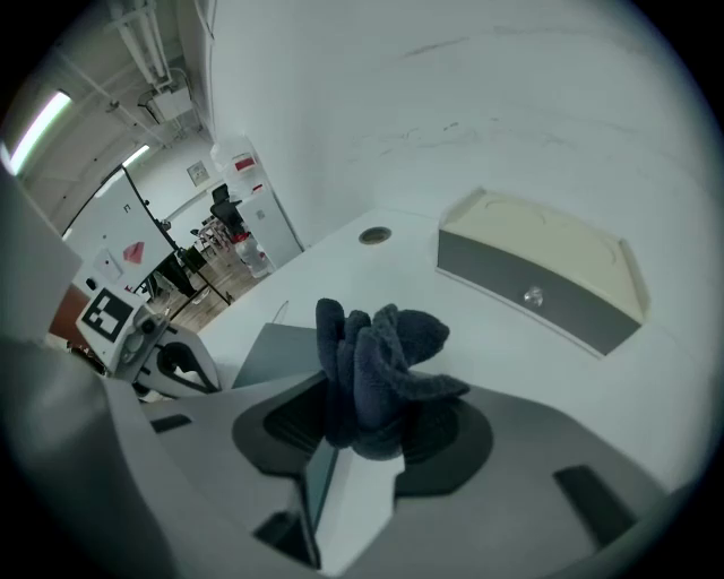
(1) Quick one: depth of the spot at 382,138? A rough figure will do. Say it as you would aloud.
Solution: twenty-eight centimetres
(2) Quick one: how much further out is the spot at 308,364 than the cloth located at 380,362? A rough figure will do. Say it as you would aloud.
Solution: nine centimetres
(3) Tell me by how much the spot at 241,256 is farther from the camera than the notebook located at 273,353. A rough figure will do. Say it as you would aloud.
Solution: one hundred forty-four centimetres
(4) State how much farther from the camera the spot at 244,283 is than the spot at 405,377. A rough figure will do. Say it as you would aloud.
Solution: one hundred seventy-four centimetres
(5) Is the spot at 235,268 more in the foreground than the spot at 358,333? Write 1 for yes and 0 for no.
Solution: 0
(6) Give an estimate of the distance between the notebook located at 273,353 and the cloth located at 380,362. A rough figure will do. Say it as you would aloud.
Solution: sixteen centimetres
